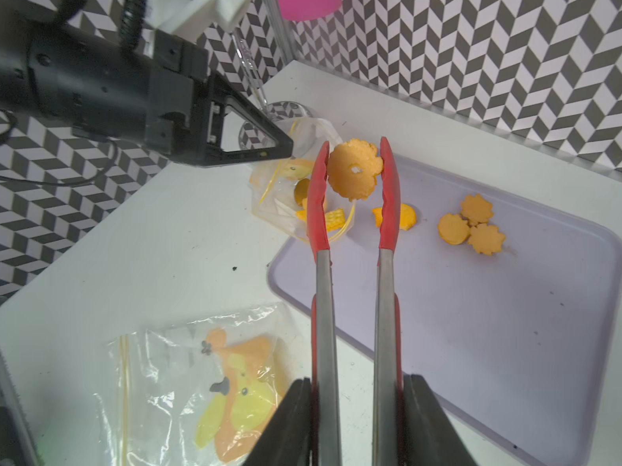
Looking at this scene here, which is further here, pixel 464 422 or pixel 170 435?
pixel 170 435

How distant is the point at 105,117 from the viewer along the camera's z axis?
0.632ft

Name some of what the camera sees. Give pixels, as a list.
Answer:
- round cookie (353, 168)

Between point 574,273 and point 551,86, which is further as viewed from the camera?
point 551,86

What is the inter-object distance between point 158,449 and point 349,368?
22.1 centimetres

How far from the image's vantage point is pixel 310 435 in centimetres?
7.6

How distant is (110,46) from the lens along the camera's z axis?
0.622 feet

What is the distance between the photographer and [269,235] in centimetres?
40.2

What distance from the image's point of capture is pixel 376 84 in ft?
1.75

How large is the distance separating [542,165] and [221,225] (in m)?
0.49

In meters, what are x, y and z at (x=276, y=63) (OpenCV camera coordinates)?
(-0.079, -0.379, 0.656)

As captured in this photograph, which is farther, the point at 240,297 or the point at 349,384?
the point at 240,297

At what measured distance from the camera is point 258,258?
386 millimetres

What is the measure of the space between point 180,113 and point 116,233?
37.6cm

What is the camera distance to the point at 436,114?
1.505 feet

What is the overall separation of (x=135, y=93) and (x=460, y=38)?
42.9 cm

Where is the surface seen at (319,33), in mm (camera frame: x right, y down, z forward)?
(22, -395, 573)

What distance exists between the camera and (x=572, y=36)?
11.51 inches
